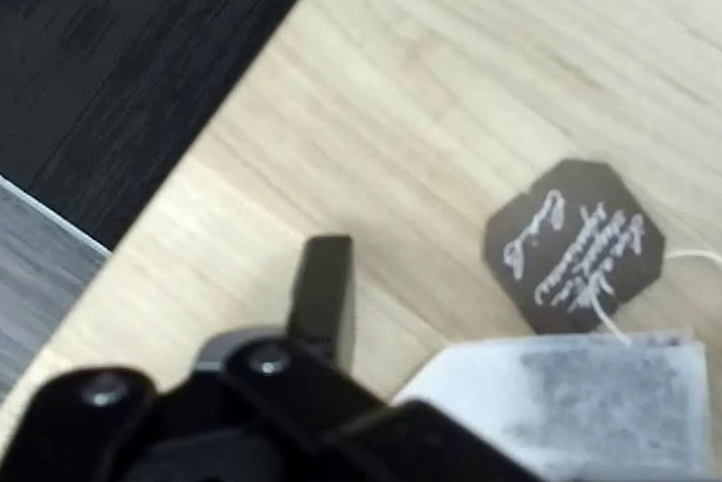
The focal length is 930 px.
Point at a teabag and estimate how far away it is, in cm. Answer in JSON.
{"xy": [588, 403], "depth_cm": 16.2}
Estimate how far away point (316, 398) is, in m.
0.107
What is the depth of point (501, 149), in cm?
16.6
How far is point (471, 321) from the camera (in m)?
0.169
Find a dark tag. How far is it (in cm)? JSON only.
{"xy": [572, 237], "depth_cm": 16.6}
